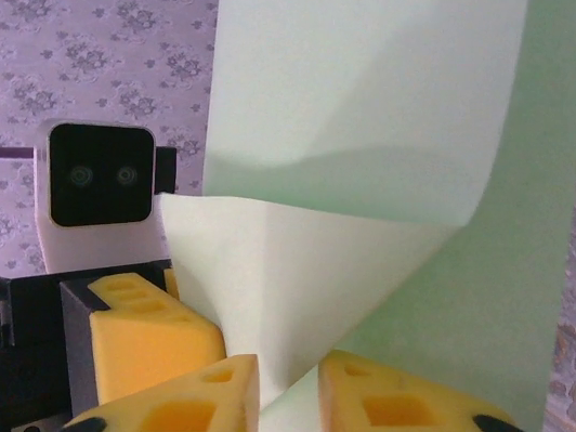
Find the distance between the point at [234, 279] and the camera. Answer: 0.104 m
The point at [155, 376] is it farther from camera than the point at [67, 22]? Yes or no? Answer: No
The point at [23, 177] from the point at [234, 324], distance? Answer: 0.578 m
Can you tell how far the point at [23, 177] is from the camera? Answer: 0.564 m
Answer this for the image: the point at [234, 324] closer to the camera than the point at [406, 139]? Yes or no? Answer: No
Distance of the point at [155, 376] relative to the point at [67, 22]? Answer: 0.569 m
